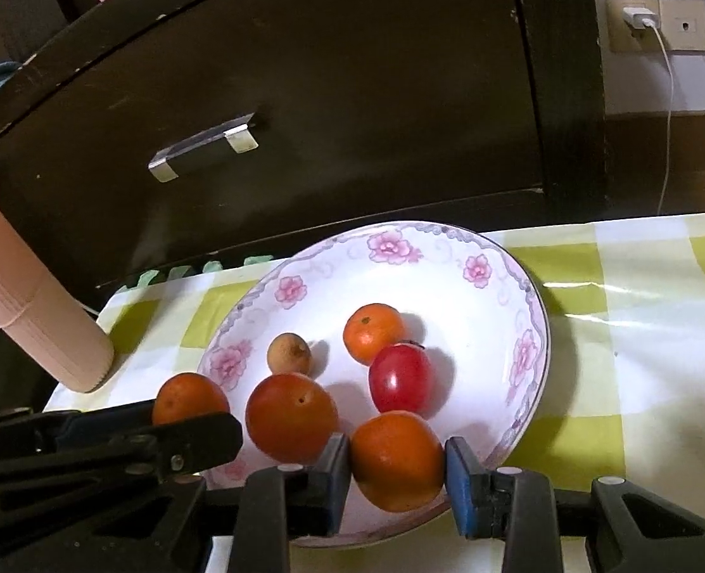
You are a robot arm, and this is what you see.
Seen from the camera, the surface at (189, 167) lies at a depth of 12.8 inches.
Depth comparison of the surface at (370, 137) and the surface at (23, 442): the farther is the surface at (370, 137).
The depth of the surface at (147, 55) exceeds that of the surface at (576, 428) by 3.7 inches.
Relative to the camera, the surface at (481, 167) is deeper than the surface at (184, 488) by 9.1 inches.
